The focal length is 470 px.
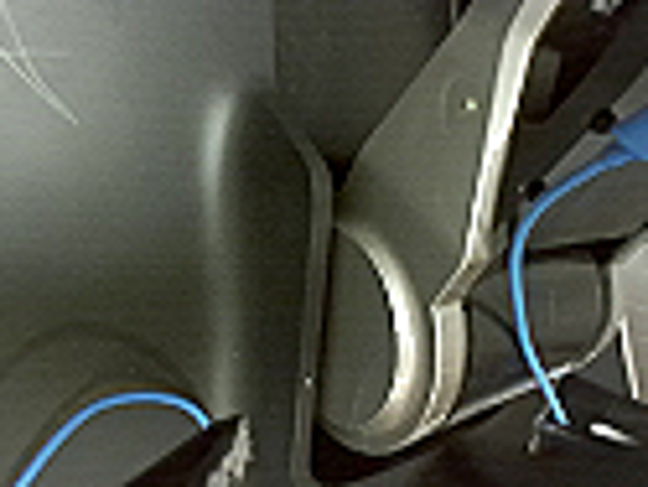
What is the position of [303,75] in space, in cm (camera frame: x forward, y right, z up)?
(28.0, -1.3, 10.1)

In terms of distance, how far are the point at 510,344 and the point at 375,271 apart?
0.231 ft

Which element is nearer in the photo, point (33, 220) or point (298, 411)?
point (33, 220)

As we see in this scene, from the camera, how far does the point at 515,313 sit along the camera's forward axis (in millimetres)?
196

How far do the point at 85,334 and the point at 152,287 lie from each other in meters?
0.034

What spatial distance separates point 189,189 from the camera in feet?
0.693

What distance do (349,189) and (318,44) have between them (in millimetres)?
124

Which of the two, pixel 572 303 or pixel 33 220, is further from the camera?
pixel 572 303

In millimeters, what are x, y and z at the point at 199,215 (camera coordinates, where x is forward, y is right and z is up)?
(215, -58, 13)

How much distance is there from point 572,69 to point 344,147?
140 mm

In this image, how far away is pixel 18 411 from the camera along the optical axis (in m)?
0.177

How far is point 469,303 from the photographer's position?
193 mm

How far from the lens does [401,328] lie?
0.615 feet

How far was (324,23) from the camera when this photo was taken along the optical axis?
28.9 centimetres

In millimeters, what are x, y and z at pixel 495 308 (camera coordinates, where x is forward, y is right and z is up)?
(200, 72, -28)

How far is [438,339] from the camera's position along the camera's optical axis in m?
0.185

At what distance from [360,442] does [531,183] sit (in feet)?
0.449

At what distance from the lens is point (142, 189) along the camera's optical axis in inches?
7.84

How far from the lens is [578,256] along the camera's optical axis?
0.246m

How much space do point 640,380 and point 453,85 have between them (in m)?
1.870
